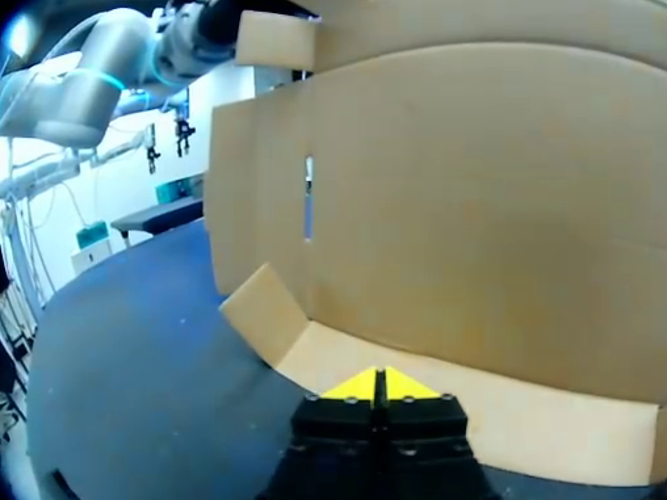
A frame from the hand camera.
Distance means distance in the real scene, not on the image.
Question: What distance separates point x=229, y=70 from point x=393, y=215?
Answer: 391.6 centimeters

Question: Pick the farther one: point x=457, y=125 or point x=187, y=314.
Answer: point x=187, y=314

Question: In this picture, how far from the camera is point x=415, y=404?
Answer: 7.3 centimeters

